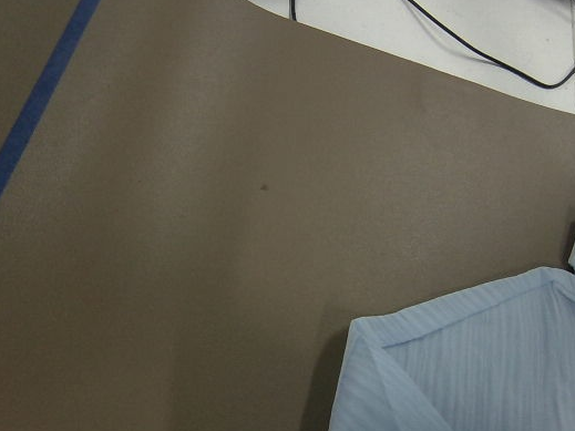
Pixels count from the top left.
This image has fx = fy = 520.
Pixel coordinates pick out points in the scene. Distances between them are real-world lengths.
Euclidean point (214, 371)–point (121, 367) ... 39 millimeters
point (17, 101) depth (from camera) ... 254 millimeters
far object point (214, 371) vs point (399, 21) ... point (399, 21)
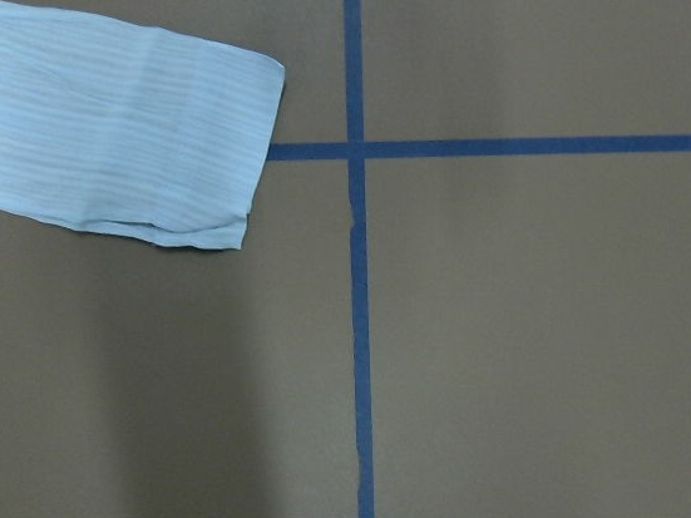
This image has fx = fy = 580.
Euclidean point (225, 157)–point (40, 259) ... 123 millimeters
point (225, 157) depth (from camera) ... 341 millimeters
